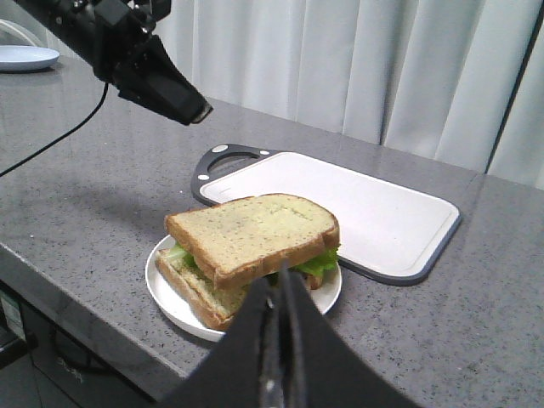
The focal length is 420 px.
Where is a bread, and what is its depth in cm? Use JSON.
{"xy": [240, 240], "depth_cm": 35.5}
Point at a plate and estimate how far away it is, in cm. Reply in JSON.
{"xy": [172, 305], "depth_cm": 36.3}
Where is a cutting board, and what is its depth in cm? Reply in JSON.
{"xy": [397, 229], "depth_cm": 51.8}
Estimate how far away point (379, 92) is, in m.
0.80
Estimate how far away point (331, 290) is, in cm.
39.1
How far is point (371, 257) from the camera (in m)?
0.46
